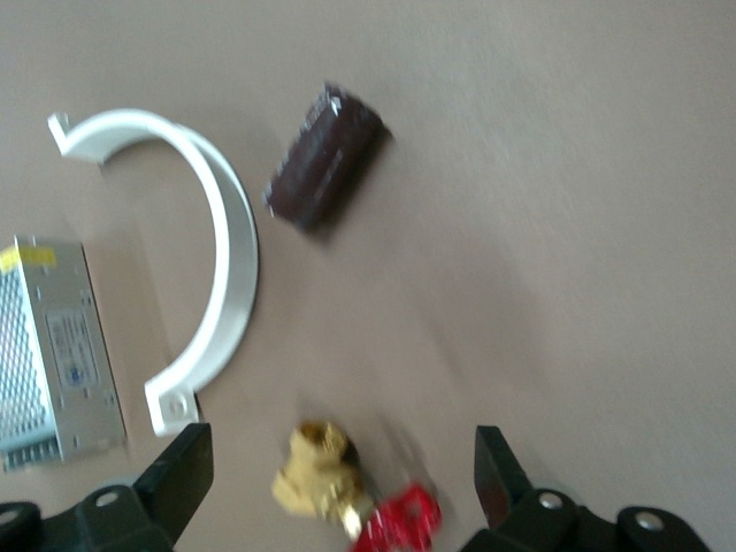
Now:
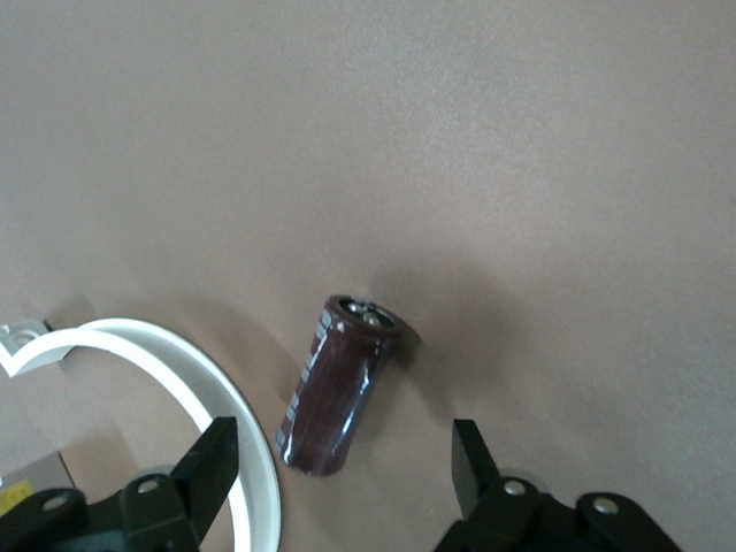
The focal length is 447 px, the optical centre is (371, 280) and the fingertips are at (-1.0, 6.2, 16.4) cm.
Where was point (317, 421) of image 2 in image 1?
[301, 173]
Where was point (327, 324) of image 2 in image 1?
[321, 94]
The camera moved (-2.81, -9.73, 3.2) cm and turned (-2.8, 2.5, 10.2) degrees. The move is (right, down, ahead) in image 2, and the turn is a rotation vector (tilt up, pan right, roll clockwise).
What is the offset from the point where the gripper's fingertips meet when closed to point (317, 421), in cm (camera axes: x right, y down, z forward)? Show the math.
Same point in image 1: (301, 173)
Lens distortion: small
Without the rotation = (301, 173) rotated by (2.8, -2.5, -10.2) degrees = (260, 165)
Shift in y = 165 − 421 = -256 px
Pixels from centre = 165 − 280 = -115 px
Depth = (focal length × move down − pixels from centre × move ahead) ÷ shift = (447 × (-9.73) − (-115) × 3.2) ÷ (-256) = (-4349.31 − (-368)) ÷ (-256) = -3981.31 ÷ (-256) = 15.6 cm
Right of the camera = (x − centre x) × depth ÷ focal length = (317 − 371) × 15.6 ÷ 447 = -1.9 cm
Down from the camera = (y − centre y) × depth ÷ focal length = (421 − 280) × 15.6 ÷ 447 = 4.9 cm
From the fingertips = (right, down, depth) − fingertips = (-1.9, 4.9, 15.6) − (-1.0, 6.2, 16.4) = (-0.9, -1.3, -0.8) cm
Between the fingers? maybe
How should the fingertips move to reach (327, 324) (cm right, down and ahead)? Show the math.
Same point in image 1: (321, 94)
Lens distortion: small
Without the rotation = (321, 94) rotated by (2.8, -2.5, -10.2) degrees = (265, 80)
Shift in y = 80 − 324 = -244 px
Pixels from centre = 80 − 280 = -200 px
Depth = (focal length × move down − pixels from centre × move ahead) ÷ shift = (447 × (-9.73) − (-200) × 3.2) ÷ (-244) = (-4349.31 − (-640)) ÷ (-244) = -3709.31 ÷ (-244) = 15.2 cm
Right of the camera = (x − centre x) × depth ÷ focal length = (327 − 371) × 15.2 ÷ 447 = -1.5 cm
Down from the camera = (y − centre y) × depth ÷ focal length = (324 − 280) × 15.2 ÷ 447 = 1.5 cm
From the fingertips = (right, down, depth) − fingertips = (-1.5, 1.5, 15.2) − (-1.0, 6.2, 16.4) = (-0.5, -4.7, -1.2) cm
Between the fingers? no
